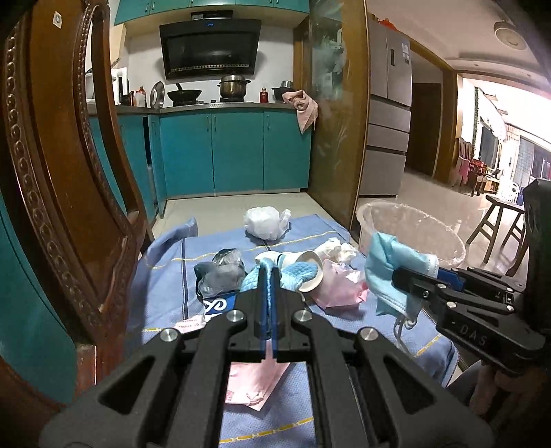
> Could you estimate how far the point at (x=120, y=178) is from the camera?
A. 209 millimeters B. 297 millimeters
B.
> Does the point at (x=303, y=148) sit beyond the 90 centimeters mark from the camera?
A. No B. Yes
B.
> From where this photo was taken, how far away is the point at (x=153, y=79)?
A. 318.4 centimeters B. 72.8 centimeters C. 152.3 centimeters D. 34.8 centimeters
C.
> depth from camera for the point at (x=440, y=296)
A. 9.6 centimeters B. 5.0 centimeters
A.
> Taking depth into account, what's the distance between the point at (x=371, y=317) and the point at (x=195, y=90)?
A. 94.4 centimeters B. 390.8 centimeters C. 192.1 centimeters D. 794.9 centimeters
C.
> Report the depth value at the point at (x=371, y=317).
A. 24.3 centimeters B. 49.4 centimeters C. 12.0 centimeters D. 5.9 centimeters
A.
